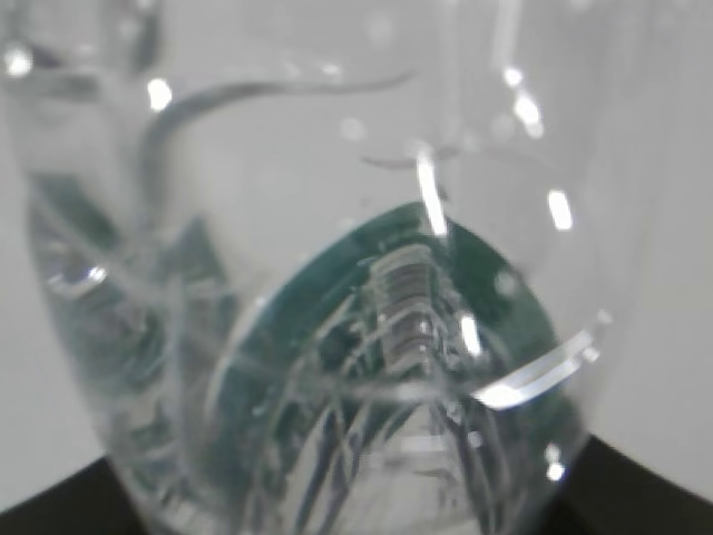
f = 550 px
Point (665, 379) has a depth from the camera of 288 mm.
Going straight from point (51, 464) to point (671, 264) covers 403 mm.
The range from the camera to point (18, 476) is 344 mm.
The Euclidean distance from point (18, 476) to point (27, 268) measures 133 mm.
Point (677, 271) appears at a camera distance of 294 mm.
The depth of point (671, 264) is 297 mm.
